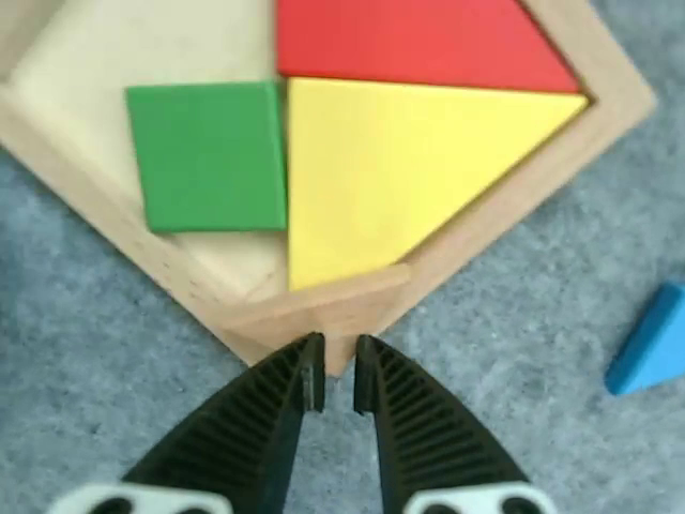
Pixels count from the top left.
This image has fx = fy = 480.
From the camera, how far is the yellow triangle at (396, 172)?
[A] 2.0 in
[B] 3.0 in
[C] 6.7 in
[D] 4.5 in
Answer: D
Which of the spot at pixel (442, 72) or the spot at pixel (189, 342) is the shorter distance from the camera?
[A] the spot at pixel (442, 72)
[B] the spot at pixel (189, 342)
Answer: A
From the camera's point of view, is the spot at pixel (133, 170) or the spot at pixel (644, 428) farther away?
[A] the spot at pixel (644, 428)
[B] the spot at pixel (133, 170)
Answer: A
Taking 9 in as the threshold, is the spot at pixel (470, 318) beyond it from the camera?
[A] Yes
[B] No
Answer: B
What's the 3D distance the yellow triangle at (396, 172) to the spot at pixel (133, 170)?
[A] 2.6 in
[B] 4.4 in
Answer: A
Which is nearest the camera out of the spot at pixel (420, 193) and the spot at pixel (89, 313)?
[A] the spot at pixel (89, 313)
[B] the spot at pixel (420, 193)
Answer: B
